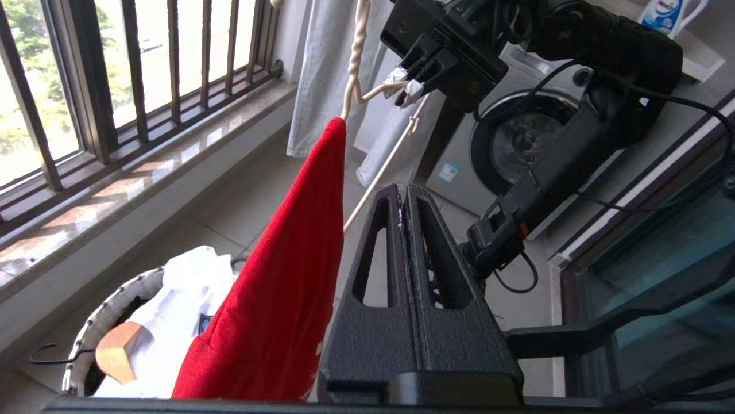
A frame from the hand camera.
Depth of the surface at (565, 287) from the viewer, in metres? approximately 1.625 m
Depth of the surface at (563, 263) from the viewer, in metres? approximately 1.740 m
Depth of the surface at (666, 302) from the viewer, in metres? approximately 0.301 m
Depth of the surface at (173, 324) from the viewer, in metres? approximately 0.743 m
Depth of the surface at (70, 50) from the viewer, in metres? approximately 0.771 m
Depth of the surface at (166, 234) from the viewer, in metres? approximately 1.241 m
